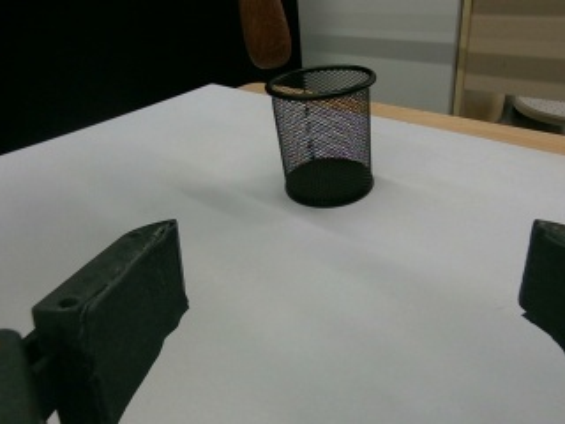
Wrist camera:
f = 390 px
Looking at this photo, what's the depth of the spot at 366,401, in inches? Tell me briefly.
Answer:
The distance from the camera to the spot at 366,401 is 7.2 inches.
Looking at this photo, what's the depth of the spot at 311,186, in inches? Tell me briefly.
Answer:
The distance from the camera to the spot at 311,186 is 12.7 inches.
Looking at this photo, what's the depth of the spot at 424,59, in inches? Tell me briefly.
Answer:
The distance from the camera to the spot at 424,59 is 55.6 inches.
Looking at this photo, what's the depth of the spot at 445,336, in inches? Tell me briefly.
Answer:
The distance from the camera to the spot at 445,336 is 8.0 inches.
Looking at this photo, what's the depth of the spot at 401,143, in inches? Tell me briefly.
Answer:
The distance from the camera to the spot at 401,143 is 16.2 inches.
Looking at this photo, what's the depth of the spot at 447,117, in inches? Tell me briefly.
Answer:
The distance from the camera to the spot at 447,117 is 19.9 inches.
